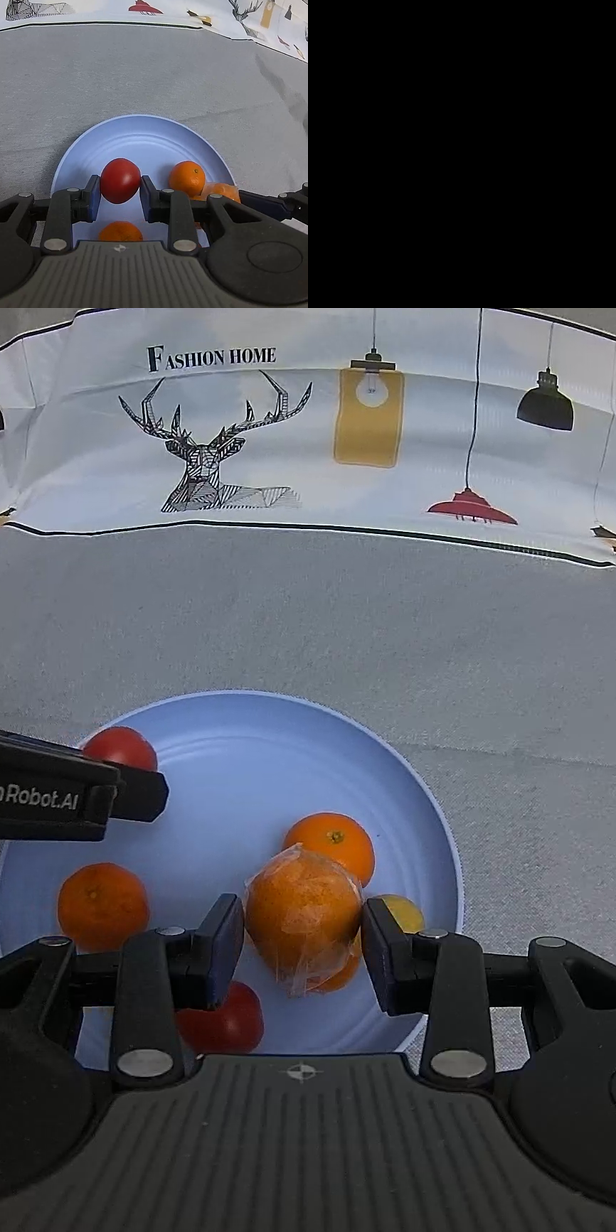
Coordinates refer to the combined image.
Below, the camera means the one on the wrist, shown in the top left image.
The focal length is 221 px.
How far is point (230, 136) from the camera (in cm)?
29.3
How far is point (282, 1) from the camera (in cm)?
56.0
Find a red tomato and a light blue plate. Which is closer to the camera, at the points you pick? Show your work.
Red tomato: at (120, 181), depth ≈ 14.1 cm
Light blue plate: at (142, 131), depth ≈ 24.1 cm
Compare the depths: 14.1 < 24.1
Answer: red tomato
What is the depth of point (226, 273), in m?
0.04
